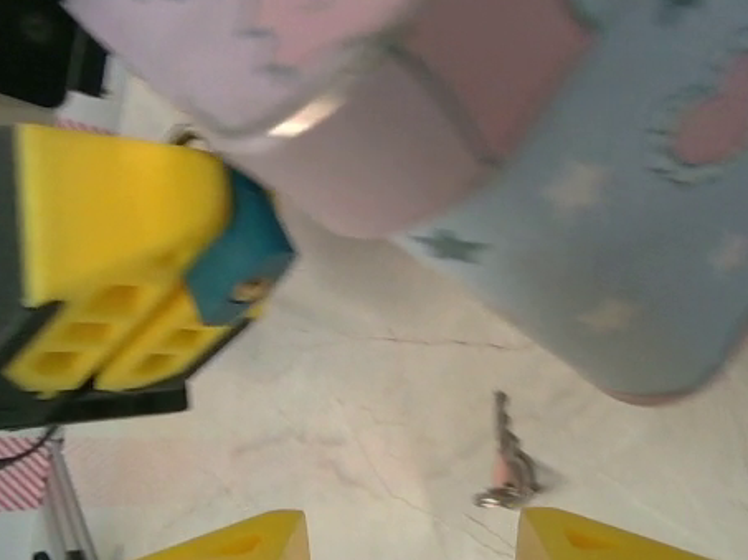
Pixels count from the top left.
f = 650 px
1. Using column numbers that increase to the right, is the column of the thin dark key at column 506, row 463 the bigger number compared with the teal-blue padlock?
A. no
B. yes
B
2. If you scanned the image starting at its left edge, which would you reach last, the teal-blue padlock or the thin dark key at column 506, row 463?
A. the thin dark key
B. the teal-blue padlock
A
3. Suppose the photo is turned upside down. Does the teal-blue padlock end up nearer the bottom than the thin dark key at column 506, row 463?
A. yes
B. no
A
